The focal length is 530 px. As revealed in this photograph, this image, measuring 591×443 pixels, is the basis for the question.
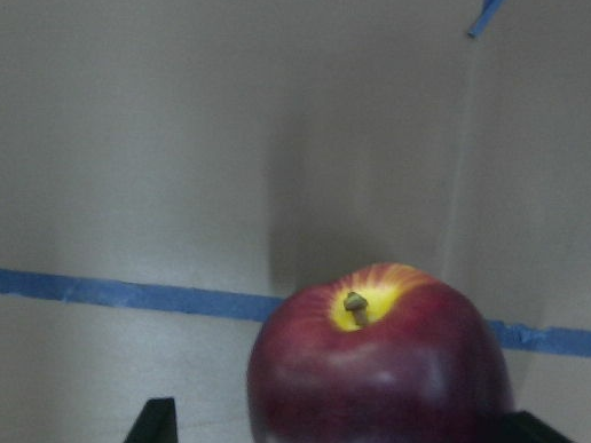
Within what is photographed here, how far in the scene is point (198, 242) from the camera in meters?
0.19

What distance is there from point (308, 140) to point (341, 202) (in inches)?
0.95

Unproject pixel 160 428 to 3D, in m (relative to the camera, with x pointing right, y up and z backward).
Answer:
(-0.033, -0.051, -0.130)

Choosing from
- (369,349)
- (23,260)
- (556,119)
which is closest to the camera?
(369,349)

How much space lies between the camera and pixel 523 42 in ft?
0.56

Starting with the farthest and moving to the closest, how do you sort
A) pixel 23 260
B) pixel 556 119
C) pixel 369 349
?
1. pixel 23 260
2. pixel 556 119
3. pixel 369 349

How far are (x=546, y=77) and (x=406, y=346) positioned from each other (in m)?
0.10

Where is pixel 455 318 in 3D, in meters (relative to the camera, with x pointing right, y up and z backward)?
(0.042, -0.026, -0.140)

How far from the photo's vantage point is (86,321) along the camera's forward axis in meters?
0.20

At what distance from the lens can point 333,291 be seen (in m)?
0.16

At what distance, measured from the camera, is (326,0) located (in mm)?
173

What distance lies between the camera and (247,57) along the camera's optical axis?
0.18m

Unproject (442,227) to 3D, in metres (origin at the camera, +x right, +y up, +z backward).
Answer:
(0.050, -0.002, -0.183)

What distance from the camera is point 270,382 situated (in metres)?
0.14

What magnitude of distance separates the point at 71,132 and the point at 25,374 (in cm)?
9.6

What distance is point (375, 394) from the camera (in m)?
0.13

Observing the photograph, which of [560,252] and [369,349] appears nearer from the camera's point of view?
[369,349]

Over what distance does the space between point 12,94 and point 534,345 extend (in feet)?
0.67

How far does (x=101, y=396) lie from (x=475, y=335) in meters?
0.14

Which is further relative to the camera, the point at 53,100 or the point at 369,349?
the point at 53,100

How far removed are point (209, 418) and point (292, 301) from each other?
75 mm

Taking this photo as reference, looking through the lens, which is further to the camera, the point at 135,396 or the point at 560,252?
the point at 135,396

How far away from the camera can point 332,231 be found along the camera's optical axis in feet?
0.61
